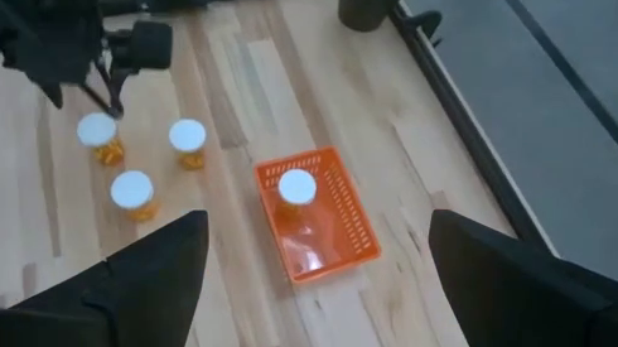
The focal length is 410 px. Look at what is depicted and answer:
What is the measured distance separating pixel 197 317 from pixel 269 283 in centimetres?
9.2

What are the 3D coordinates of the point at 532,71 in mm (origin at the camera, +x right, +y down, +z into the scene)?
(1061, -488, 1989)

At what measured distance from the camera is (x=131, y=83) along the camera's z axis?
0.59 metres

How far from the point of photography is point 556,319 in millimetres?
67

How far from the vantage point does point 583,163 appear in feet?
5.88

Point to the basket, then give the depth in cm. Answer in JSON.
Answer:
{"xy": [337, 235], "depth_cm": 54.1}

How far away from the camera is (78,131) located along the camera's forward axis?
1.554ft

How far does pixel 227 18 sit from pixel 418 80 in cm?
33.7

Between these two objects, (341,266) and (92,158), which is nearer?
(341,266)

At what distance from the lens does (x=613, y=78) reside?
205.7 cm

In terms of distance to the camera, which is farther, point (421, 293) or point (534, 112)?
point (534, 112)

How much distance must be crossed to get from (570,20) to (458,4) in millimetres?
617

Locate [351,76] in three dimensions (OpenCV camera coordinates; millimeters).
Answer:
(67, -158, 664)

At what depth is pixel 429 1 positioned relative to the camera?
209.7 centimetres

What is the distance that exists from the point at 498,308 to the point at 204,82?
0.59 metres

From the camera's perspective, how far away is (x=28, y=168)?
0.51m

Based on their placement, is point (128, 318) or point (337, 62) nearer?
point (128, 318)

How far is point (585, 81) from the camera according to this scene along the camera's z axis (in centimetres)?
201.7
